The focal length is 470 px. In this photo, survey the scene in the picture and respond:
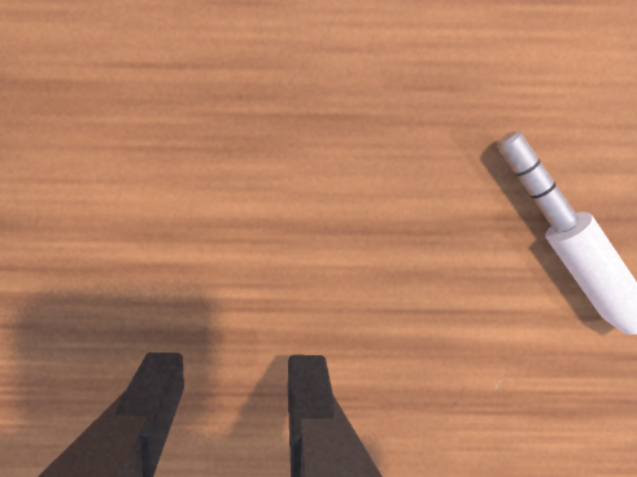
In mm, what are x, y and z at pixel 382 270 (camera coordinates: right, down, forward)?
(18, 9, 136)

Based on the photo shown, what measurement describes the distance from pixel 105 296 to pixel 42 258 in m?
0.020

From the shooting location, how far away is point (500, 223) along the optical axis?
136 mm

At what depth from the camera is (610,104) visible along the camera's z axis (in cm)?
13.1

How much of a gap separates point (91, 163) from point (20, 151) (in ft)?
0.061

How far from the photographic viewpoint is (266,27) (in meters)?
0.119

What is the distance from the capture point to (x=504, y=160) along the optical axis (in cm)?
13.2

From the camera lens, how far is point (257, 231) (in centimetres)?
13.0

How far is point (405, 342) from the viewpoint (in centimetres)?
14.2

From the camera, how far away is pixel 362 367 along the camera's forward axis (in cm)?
14.3

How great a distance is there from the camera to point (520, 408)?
0.151 meters

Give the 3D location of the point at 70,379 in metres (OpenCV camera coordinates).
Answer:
(-0.075, 0.042, 0.135)
